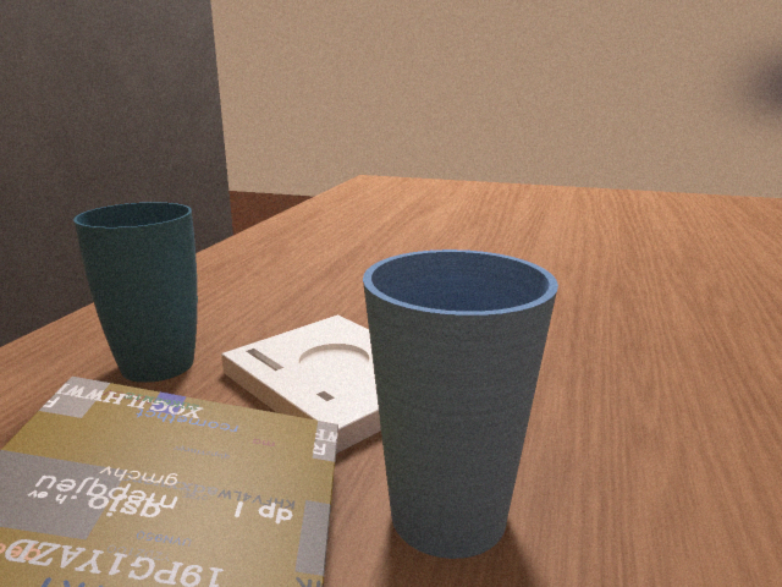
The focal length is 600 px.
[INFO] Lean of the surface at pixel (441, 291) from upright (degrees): 6 degrees
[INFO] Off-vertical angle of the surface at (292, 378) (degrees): 90 degrees
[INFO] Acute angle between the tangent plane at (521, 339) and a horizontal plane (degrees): 84 degrees
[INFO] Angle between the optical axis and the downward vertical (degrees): 69 degrees
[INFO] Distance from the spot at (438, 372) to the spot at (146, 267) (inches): 8.1 inches
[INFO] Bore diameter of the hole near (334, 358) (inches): 1.7 inches
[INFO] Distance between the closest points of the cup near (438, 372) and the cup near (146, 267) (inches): 6.1 inches
